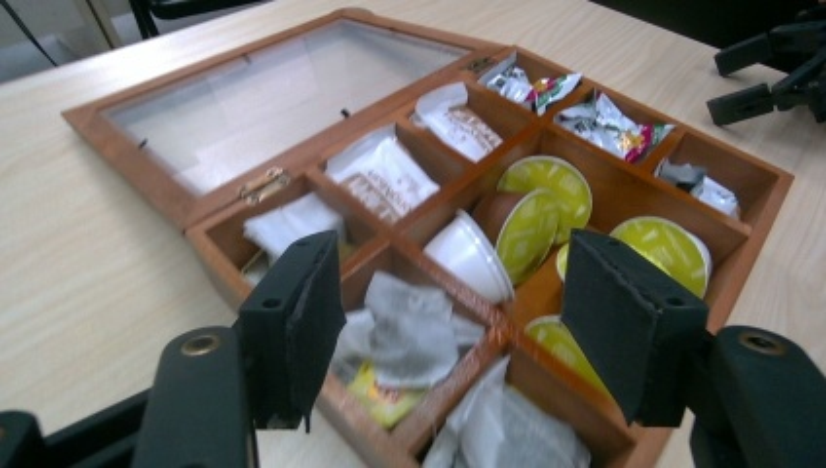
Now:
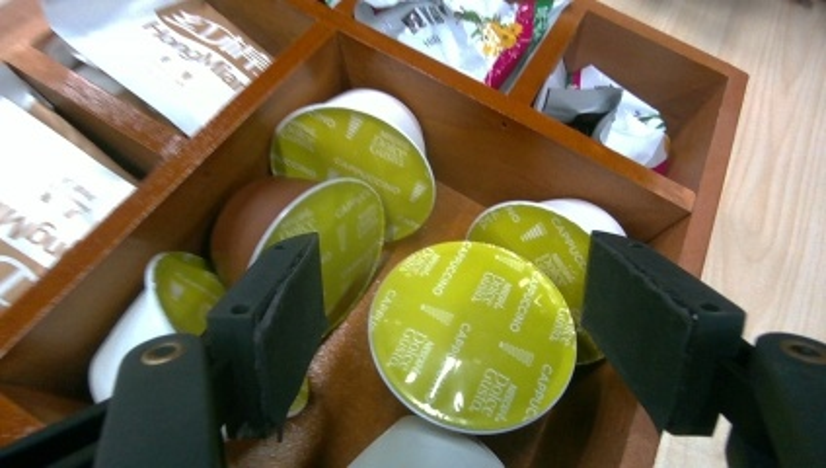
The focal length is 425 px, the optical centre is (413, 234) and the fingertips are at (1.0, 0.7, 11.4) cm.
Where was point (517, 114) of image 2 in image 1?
[642, 175]
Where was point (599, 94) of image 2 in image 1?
[692, 171]
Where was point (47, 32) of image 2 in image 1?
[412, 110]
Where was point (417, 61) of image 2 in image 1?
[586, 145]
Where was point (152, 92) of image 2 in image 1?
[451, 143]
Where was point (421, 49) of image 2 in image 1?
[587, 140]
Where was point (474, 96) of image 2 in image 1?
[618, 165]
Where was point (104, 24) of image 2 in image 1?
[432, 111]
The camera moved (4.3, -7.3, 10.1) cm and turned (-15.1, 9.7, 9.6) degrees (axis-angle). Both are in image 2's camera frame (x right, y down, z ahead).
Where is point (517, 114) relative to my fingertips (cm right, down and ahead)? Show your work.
Same point in image 1: (642, 175)
Lens distortion: small
Without the rotation = (642, 175) rotated by (15.1, -9.7, -9.6) degrees = (549, 30)
Disparity in y = 30 - 114 = -84 px
Pixels from centre = 30 - 234 = -204 px
Depth = (focal length × move down - pixels from centre × move ahead) / disparity = (425 × (-7.3) - (-204) × 10.1) / (-84) = (-3102.5 - (-2060.4)) / (-84) = -1042.1 / (-84) = 12.4 cm
Right of the camera = (x - centre x) × depth / focal length = (517 - 413) × 12.4 / 425 = 3.0 cm
Down from the camera = (y - centre y) × depth / focal length = (114 - 234) × 12.4 / 425 = -3.5 cm
From the fingertips = (right, down, depth) - fingertips = (3.0, -3.5, 12.4) - (1.0, 0.7, 11.4) = (2.0, -4.2, 1.0) cm
Between the fingers? no
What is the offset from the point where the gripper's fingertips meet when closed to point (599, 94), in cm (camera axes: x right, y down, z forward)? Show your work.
Same point in image 1: (692, 171)
Lens distortion: small
Without the rotation = (692, 171) rotated by (15.1, -9.7, -9.6) degrees = (594, 20)
Disparity in y = 20 - 94 = -74 px
Pixels from centre = 20 - 234 = -214 px
Depth = (focal length × move down - pixels from centre × move ahead) / disparity = (425 × (-7.3) - (-214) × 10.1) / (-74) = (-3102.5 - (-2161.4)) / (-74) = -941.1 / (-74) = 12.7 cm
Right of the camera = (x - centre x) × depth / focal length = (599 - 413) × 12.7 / 425 = 5.6 cm
Down from the camera = (y - centre y) × depth / focal length = (94 - 234) × 12.7 / 425 = -4.2 cm
From the fingertips = (right, down, depth) - fingertips = (5.6, -4.2, 12.7) - (1.0, 0.7, 11.4) = (4.6, -4.9, 1.3) cm
Between the fingers? no
